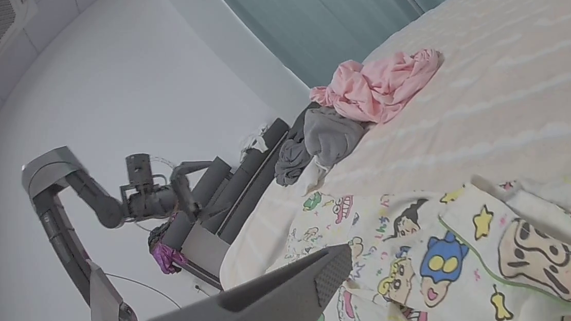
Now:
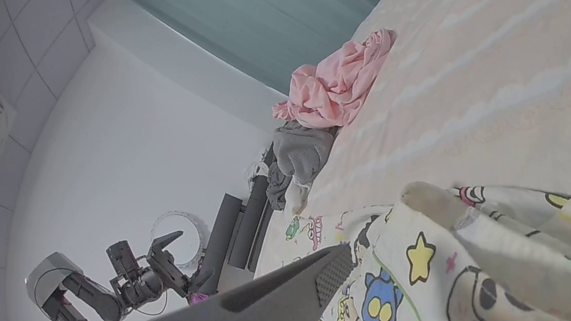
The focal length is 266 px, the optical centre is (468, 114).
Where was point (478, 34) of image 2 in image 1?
[530, 79]
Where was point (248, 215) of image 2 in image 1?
[233, 184]
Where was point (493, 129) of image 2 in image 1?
[540, 149]
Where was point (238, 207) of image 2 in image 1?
[225, 173]
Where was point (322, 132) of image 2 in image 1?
[355, 124]
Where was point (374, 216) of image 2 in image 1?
[422, 199]
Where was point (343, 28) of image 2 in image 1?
[375, 32]
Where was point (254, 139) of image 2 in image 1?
[259, 113]
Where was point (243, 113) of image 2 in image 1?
[254, 85]
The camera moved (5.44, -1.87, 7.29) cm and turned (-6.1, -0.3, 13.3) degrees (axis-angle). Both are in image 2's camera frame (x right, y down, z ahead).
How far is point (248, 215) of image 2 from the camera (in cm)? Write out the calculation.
Same point in image 1: (233, 184)
Lens distortion: too large to triangulate
Estimated depth: about 177.3 cm
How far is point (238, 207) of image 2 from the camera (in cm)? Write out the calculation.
Same point in image 1: (225, 173)
Lens distortion: too large to triangulate
Estimated depth: about 175.9 cm
